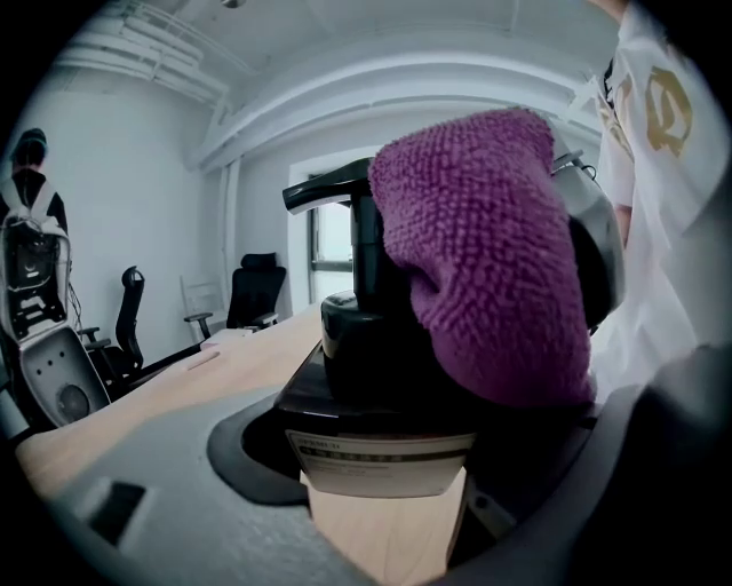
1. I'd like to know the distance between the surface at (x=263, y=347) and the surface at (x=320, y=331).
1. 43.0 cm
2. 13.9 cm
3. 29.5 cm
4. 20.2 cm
4
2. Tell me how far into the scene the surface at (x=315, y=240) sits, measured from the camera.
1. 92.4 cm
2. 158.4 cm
2
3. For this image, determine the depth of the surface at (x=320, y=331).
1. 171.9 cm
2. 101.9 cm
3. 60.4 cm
3
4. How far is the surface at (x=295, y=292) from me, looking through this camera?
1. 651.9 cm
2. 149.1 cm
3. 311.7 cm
2
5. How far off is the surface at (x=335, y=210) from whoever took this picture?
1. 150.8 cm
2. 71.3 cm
1
